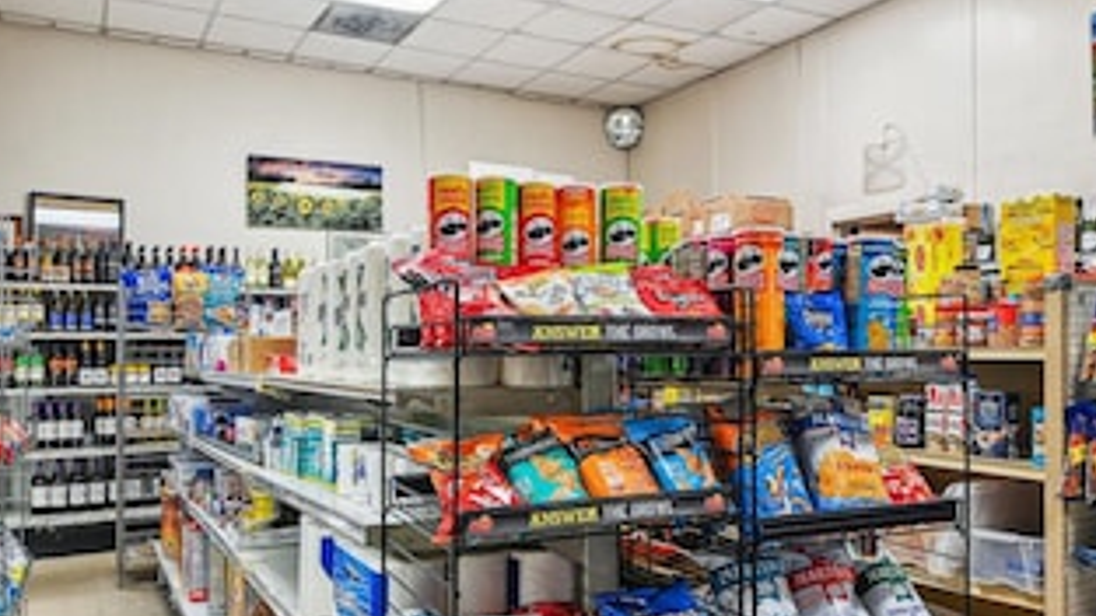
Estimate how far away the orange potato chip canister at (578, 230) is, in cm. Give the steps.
Edges: (578, 183), (578, 266)
Physical size ~ 16.0 cm
Size in pixels = 266 - 183 = 83 px
Focal length ~ 960 px
Distance = focal length * physical size / size in pixels = 960 * 16.0 / 83 = 185.1 cm
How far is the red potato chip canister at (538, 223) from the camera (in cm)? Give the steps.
Edges: (538, 179), (538, 268)
Physical size ~ 16.8 cm
Size in pixels = 268 - 179 = 89 px
Distance = focal length * physical size / size in pixels = 960 * 16.8 / 89 = 181.2 cm
